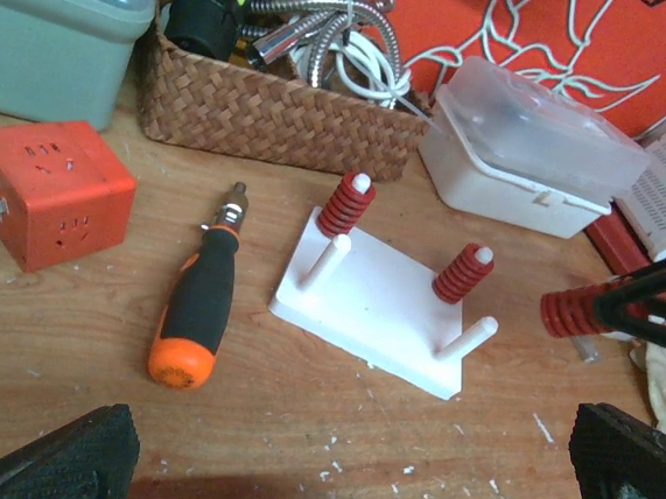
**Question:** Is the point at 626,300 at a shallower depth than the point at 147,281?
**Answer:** Yes

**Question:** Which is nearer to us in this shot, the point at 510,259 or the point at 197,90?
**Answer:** The point at 197,90

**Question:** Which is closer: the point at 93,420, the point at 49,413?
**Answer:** The point at 93,420

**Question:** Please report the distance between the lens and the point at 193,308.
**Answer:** 25.9 centimeters

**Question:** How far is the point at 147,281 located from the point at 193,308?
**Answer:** 5.8 centimeters

